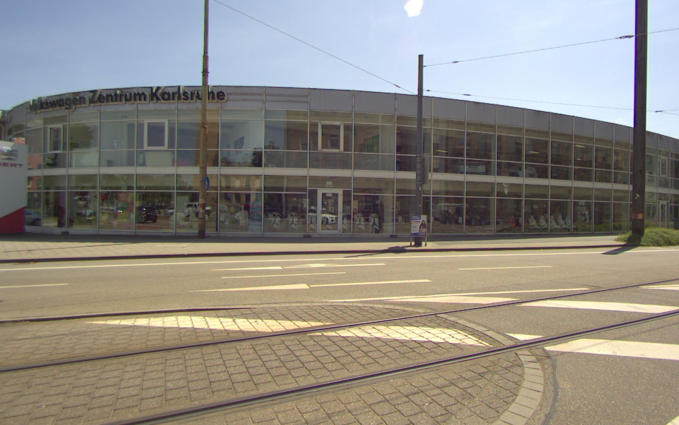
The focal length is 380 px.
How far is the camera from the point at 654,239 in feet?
61.4

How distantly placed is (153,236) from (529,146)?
2472 cm

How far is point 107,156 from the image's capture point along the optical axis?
20194 millimetres

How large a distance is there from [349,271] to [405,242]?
7405 mm

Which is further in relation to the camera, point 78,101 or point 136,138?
point 136,138

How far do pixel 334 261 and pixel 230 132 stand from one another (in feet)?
47.1

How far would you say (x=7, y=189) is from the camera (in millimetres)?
19847

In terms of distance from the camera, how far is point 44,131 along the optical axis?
2097cm

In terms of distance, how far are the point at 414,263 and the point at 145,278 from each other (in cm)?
687

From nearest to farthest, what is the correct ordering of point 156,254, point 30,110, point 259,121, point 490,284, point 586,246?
1. point 490,284
2. point 156,254
3. point 586,246
4. point 259,121
5. point 30,110

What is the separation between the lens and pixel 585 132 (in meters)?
24.0

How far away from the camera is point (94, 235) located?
59.3 ft

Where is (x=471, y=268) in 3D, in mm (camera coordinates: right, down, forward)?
(3355, 1375, 9641)

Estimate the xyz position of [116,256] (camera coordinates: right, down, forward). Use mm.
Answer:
(-7179, 1336, 12341)

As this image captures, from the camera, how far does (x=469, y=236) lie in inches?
755

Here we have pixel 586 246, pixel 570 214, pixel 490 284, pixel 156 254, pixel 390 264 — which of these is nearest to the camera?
pixel 490 284

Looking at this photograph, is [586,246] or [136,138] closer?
[586,246]

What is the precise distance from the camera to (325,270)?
952 cm

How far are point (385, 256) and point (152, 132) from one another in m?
18.8

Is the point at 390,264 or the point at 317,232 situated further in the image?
the point at 317,232

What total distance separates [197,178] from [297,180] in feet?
16.5

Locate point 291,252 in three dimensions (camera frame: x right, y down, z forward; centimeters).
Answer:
(-173, 138, 1386)

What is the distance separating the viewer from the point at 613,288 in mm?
7167
